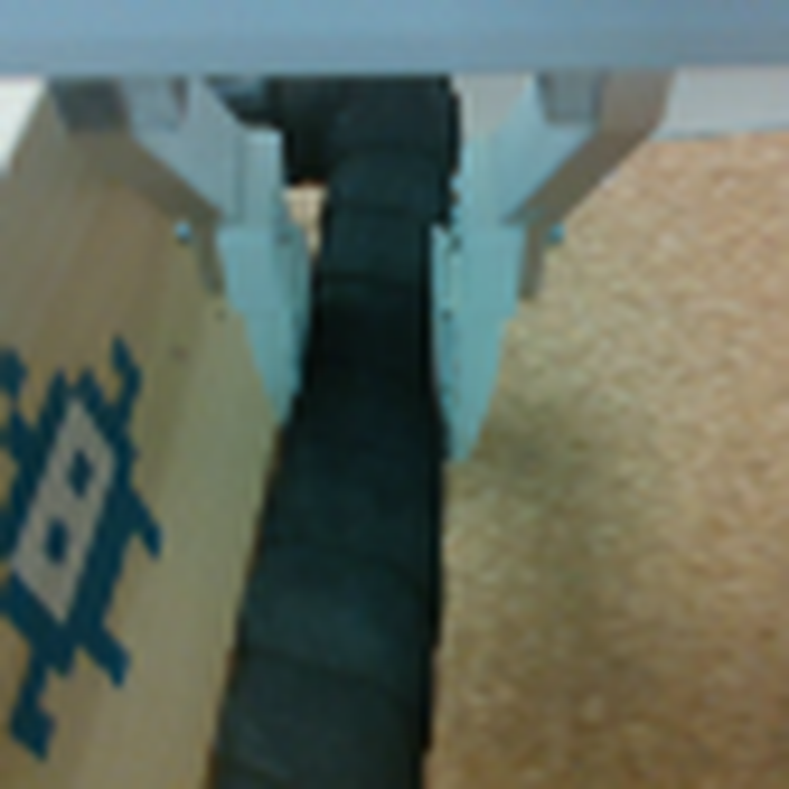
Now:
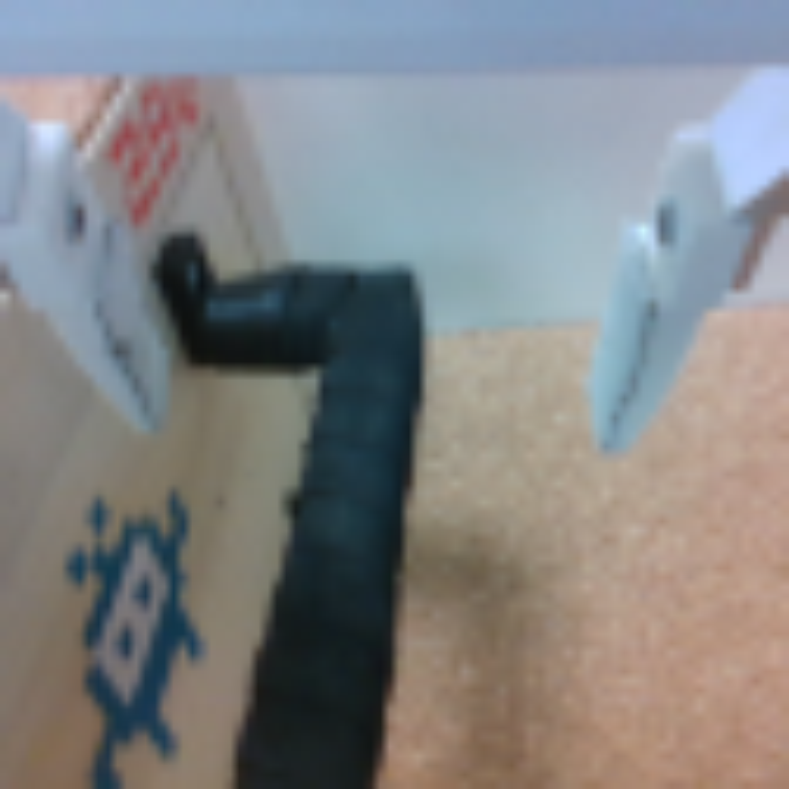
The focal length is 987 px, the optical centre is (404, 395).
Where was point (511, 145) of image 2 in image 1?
out of view
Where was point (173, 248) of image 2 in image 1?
out of view
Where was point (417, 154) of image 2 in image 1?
out of view
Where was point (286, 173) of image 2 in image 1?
out of view
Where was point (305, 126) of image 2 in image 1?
out of view
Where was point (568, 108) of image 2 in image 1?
out of view
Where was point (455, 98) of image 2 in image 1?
out of view
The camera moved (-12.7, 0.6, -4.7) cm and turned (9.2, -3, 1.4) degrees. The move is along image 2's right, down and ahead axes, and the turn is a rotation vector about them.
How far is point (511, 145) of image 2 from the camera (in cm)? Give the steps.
In image 1: out of view, so can't triangulate
Depth by eye ≈ 48.7 cm
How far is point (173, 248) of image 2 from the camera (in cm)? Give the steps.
In image 1: out of view, so can't triangulate
Depth by eye ≈ 31.5 cm
